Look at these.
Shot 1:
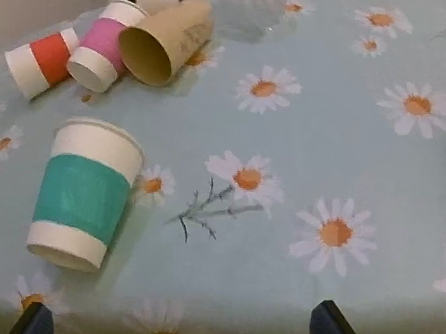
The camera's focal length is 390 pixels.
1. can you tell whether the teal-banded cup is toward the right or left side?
left
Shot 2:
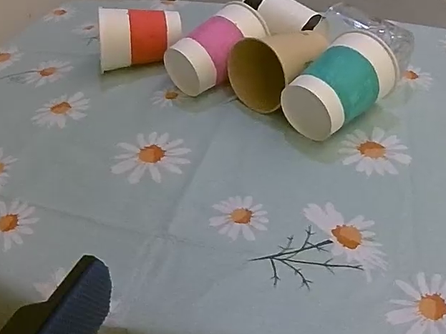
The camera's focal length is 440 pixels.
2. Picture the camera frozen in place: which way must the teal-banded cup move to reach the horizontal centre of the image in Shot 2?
left
